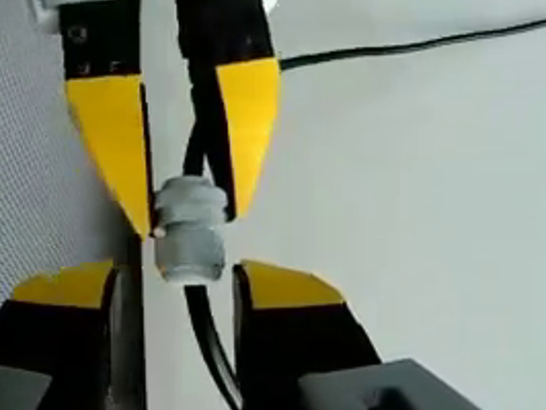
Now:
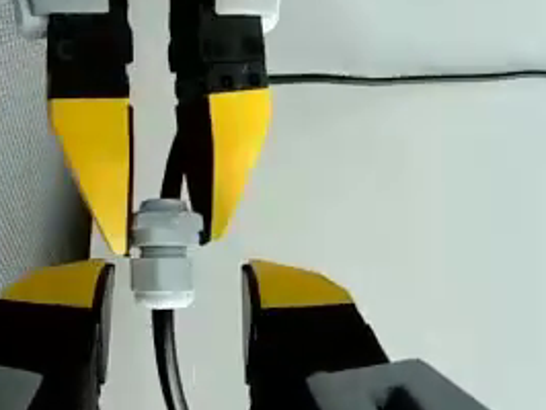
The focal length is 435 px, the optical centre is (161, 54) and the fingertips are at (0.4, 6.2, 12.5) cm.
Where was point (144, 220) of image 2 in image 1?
[166, 197]
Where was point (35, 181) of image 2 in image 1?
[79, 186]
